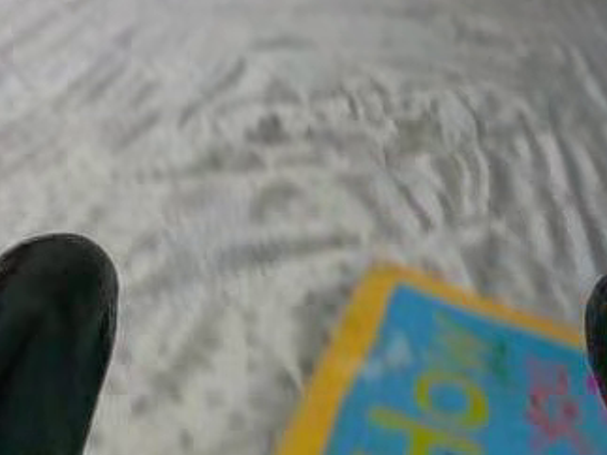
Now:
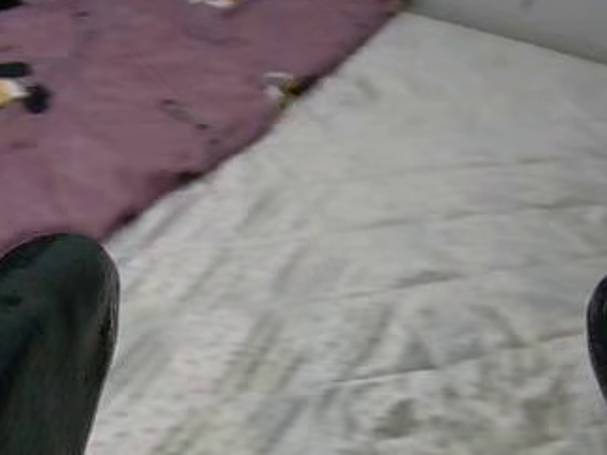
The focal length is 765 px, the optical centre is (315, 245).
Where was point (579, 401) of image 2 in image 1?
[450, 125]
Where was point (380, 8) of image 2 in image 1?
out of view
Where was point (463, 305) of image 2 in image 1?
[323, 63]
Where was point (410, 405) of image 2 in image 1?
[280, 120]
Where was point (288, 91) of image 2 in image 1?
out of view
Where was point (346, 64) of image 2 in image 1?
out of view
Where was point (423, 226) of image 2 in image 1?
[273, 14]
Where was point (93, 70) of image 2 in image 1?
out of view
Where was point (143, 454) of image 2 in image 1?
out of view
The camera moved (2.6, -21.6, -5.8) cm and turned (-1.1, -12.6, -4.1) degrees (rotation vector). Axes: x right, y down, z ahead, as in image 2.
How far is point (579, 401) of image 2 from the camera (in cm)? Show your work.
Same point in image 1: (450, 125)
Lens distortion: small
Corrected for the turn = (450, 125) rotated by (1.1, 12.6, 4.1) degrees = (644, 118)
Disparity in y = 118 - 401 = -283 px
Pixels from centre = 118 - 245 = -127 px
Depth = (focal length * move down - pixels from centre * move ahead) / disparity = (765 * (-21.6) - (-127) * (-5.8)) / (-283) = (-16524 - 736.6) / (-283) = -17260.6 / (-283) = 61.0 cm
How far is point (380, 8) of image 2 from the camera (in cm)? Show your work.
Same point in image 1: out of view, so can't triangulate
Depth by eye: about 122.7 cm
